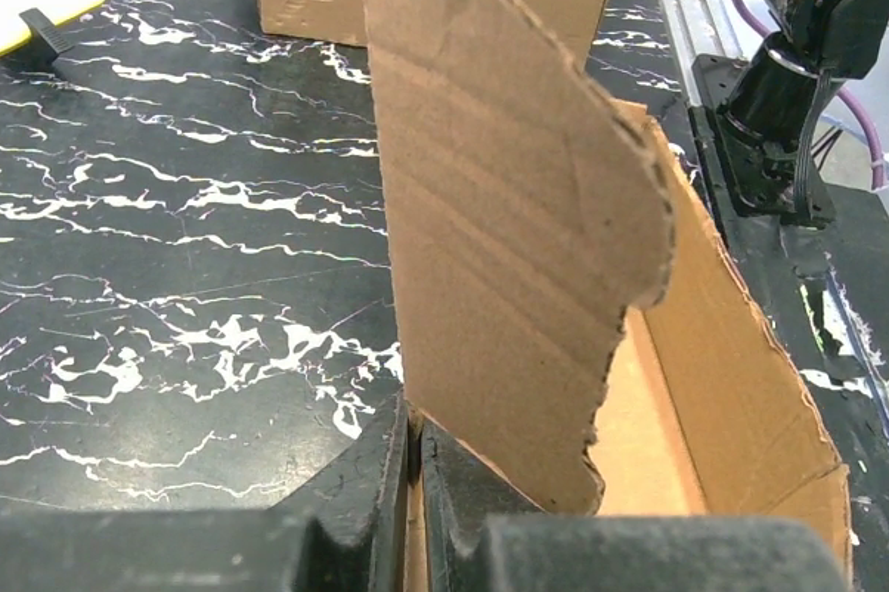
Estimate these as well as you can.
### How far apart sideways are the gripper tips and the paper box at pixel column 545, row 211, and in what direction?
Right by 2.0cm

